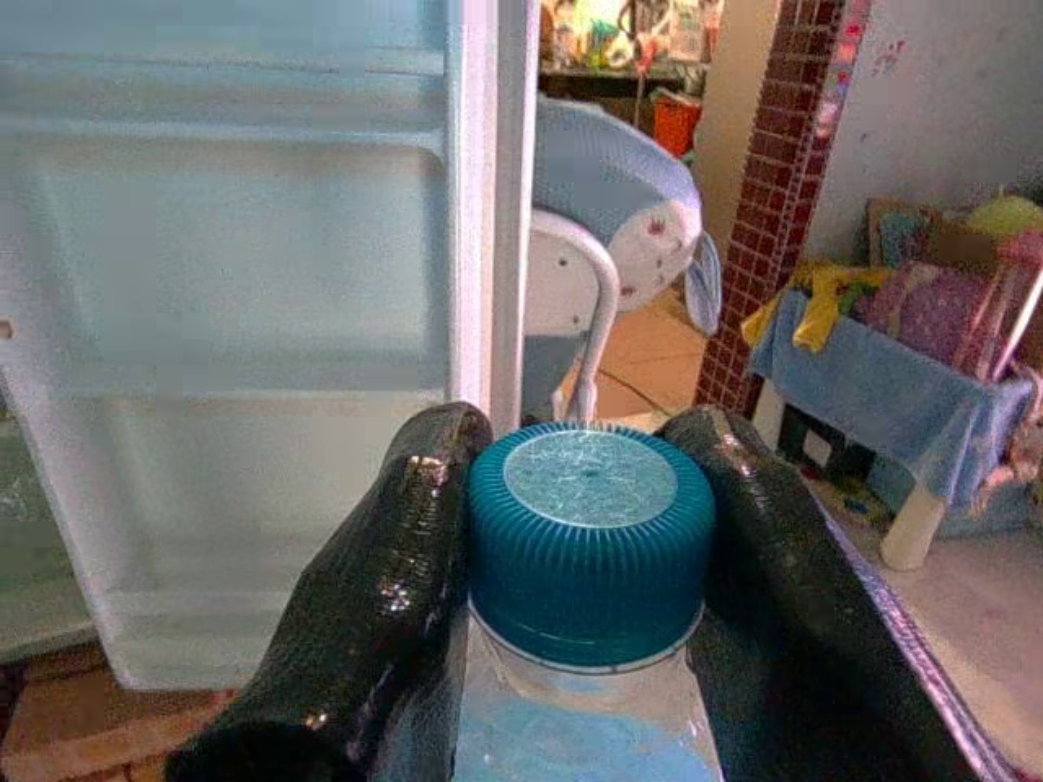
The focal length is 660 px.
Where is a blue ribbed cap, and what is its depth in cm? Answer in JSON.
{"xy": [592, 517], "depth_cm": 7.1}
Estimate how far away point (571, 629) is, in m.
0.071
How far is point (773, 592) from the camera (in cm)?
6.2
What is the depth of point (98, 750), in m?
0.720
